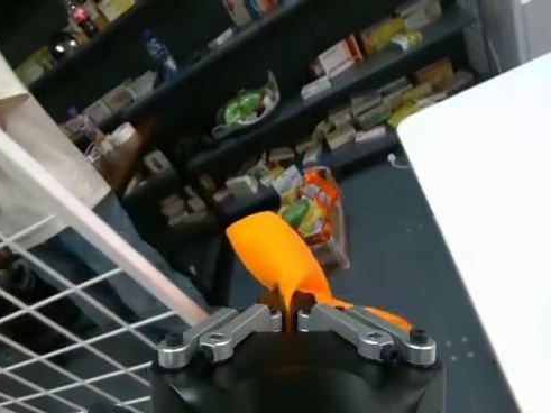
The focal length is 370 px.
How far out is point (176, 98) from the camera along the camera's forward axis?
185.6cm

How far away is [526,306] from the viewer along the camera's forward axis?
319 millimetres

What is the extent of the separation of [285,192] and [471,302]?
1.437 meters

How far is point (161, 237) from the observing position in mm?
2201

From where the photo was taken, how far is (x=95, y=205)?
3.403 ft

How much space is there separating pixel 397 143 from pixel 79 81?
1.642 meters

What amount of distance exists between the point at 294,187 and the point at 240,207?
0.378m

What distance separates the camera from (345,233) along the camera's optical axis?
157.8 cm

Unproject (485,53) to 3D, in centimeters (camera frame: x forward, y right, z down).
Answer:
(159.8, 90.2, -65.8)

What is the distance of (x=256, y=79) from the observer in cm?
179.7

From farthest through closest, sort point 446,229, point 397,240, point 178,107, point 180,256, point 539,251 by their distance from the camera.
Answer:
point 180,256
point 178,107
point 397,240
point 446,229
point 539,251

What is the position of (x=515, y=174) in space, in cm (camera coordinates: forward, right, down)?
(41.6, 26.9, -3.6)

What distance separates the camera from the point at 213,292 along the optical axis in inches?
71.83

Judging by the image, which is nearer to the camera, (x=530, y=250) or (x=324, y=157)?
(x=530, y=250)

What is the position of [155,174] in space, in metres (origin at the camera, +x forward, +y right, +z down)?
(2.050, -0.673, -0.179)

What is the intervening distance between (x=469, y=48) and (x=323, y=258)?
116.6 centimetres

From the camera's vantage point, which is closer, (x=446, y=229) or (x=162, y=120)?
(x=446, y=229)

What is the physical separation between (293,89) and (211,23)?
48.1cm

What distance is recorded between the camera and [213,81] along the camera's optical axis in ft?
5.917

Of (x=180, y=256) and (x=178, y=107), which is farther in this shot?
(x=180, y=256)

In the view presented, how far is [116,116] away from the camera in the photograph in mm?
1705

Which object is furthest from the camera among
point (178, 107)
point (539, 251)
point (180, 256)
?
point (180, 256)

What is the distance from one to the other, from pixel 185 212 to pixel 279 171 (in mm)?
657
